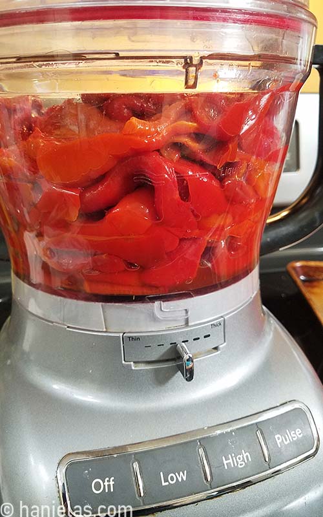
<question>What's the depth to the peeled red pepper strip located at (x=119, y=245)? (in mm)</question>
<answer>483</answer>
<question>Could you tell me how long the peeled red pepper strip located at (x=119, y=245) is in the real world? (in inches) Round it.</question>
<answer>4</answer>
